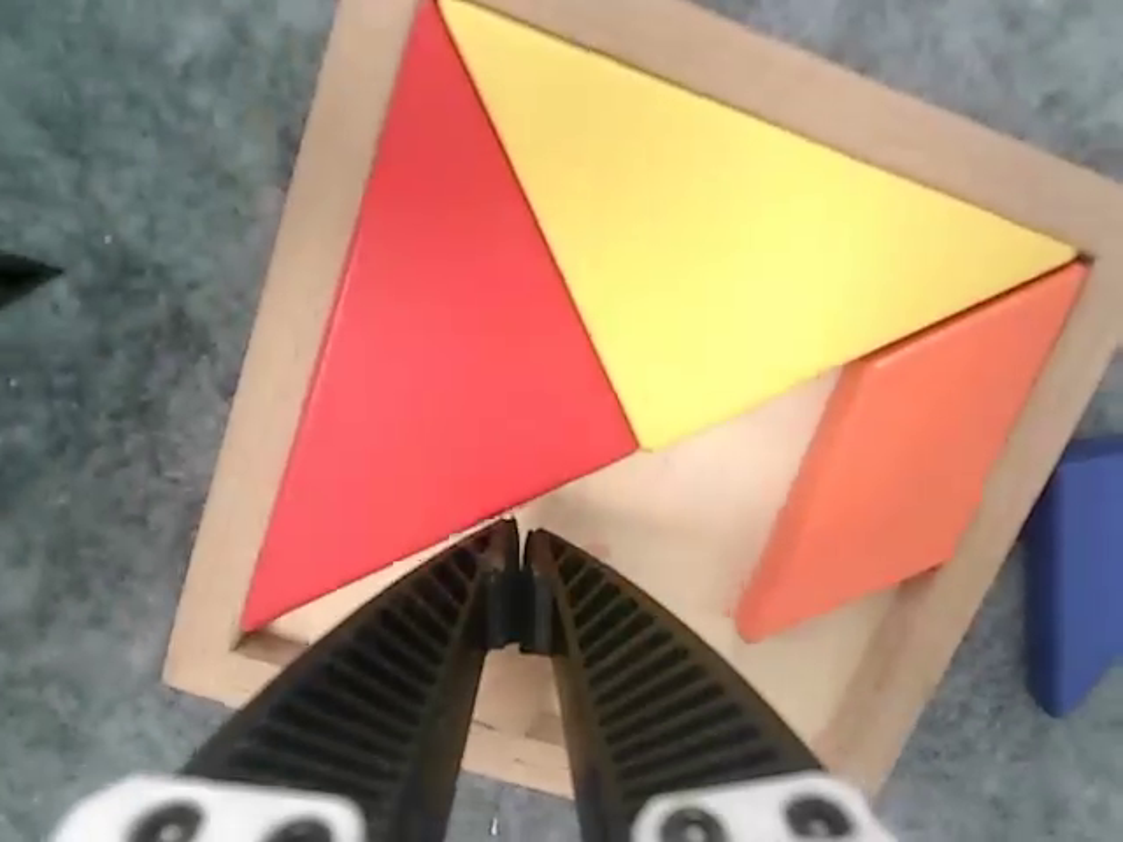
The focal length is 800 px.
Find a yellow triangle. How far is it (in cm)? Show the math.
Position in the image: (739, 258)
Edges: (635, 431), (760, 122)
Apparent size = √((760 − 635)² + (431 − 122)²) = 333 px
Physical size ≈ 4.7 cm
Distance from the camera = focal length × physical size / apparent size = 800 × 4.7 / 333 = 11.3 cm
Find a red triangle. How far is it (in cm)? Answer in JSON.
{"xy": [462, 399], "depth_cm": 11.9}
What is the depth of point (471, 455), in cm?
12.1
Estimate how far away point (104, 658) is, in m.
0.136
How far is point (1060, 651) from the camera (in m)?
0.135
